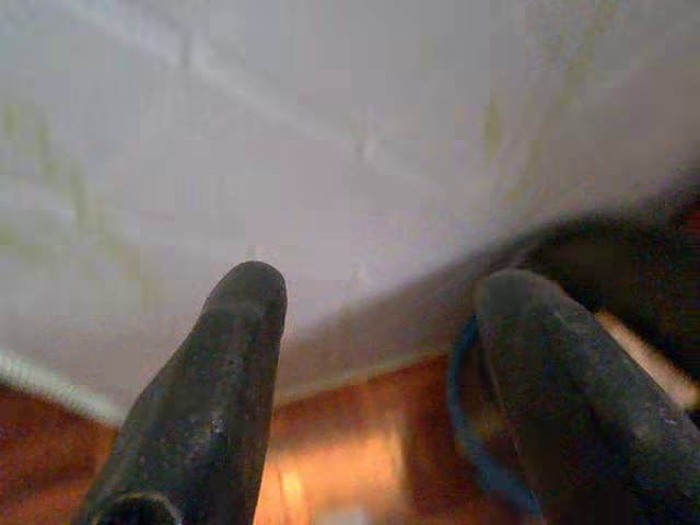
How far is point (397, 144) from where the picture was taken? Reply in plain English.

In this image, the depth of point (397, 144) is roughly 11.9 in.

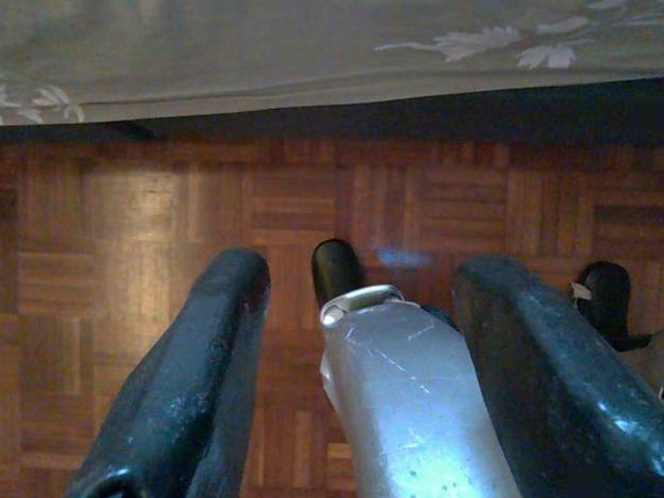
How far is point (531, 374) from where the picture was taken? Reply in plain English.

In this image, the depth of point (531, 374) is roughly 2.7 in.

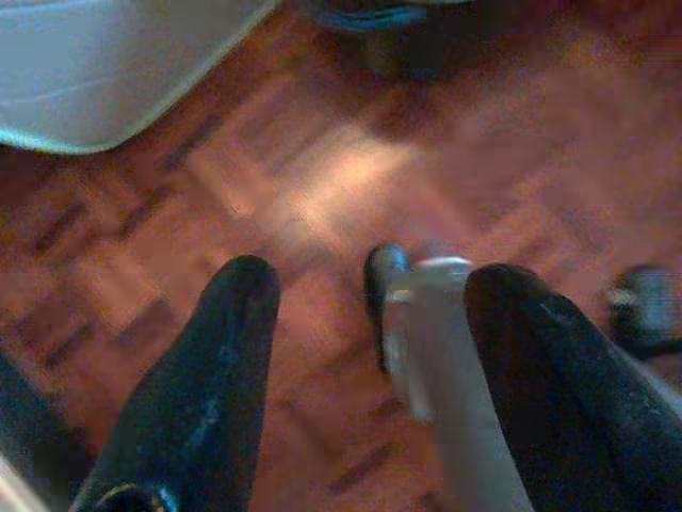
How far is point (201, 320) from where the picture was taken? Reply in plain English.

In this image, the depth of point (201, 320) is roughly 2.8 in.

